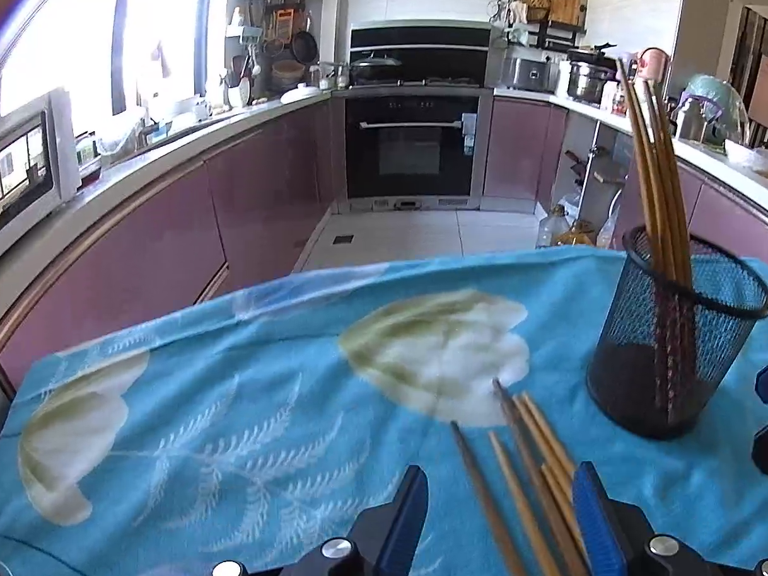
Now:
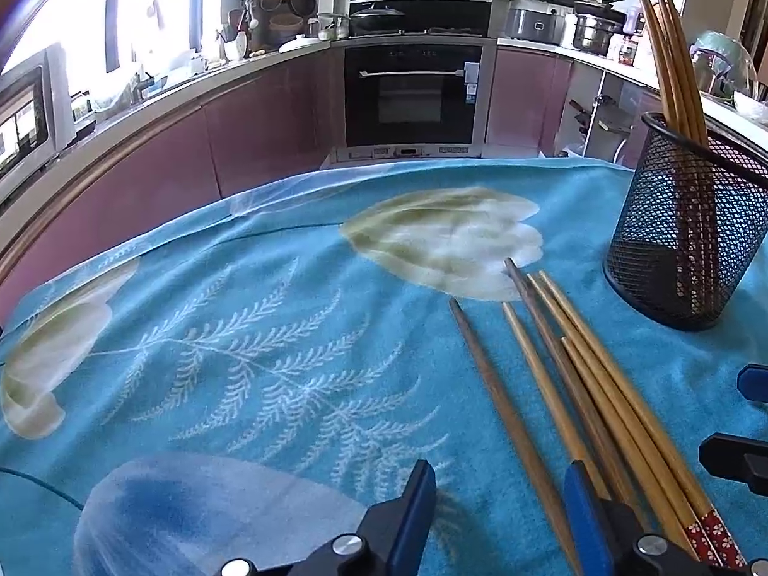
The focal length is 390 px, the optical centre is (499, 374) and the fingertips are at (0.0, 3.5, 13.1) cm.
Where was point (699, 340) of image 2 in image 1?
[674, 448]
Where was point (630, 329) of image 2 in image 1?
[607, 445]
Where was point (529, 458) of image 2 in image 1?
[513, 570]
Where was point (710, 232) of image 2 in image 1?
[688, 354]
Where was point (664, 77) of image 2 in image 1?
[647, 184]
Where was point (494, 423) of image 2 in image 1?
[480, 547]
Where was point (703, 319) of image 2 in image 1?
[679, 427]
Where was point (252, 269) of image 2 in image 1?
[259, 384]
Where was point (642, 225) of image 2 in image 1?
[625, 339]
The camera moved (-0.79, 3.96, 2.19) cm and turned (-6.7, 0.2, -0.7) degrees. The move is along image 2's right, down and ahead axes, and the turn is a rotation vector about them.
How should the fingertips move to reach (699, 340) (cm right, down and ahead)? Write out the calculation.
In image 1: (674, 448)
Lens distortion: too large to triangulate
Estimated depth ≈ 19.6 cm
Right of the camera ≈ 11.2 cm
Down from the camera ≈ -1.9 cm
From the fingertips = (right, down, depth) - fingertips = (11.2, -1.9, 19.6) - (0.0, 3.5, 13.1) = (11.2, -5.4, 6.5) cm
Between the fingers? no
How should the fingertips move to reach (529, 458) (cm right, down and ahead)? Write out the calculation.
In image 1: (513, 570)
Lens distortion: too large to triangulate
Estimated depth ≈ 13.7 cm
Right of the camera = (x - centre x) × depth / focal length = (529 - 499) × 13.7 / 390 = 1.1 cm
Down from the camera = (y - centre y) × depth / focal length = (458 - 374) × 13.7 / 390 = 3.0 cm
From the fingertips = (right, down, depth) - fingertips = (1.1, 3.0, 13.7) - (0.0, 3.5, 13.1) = (1.1, -0.5, 0.6) cm
Between the fingers? maybe
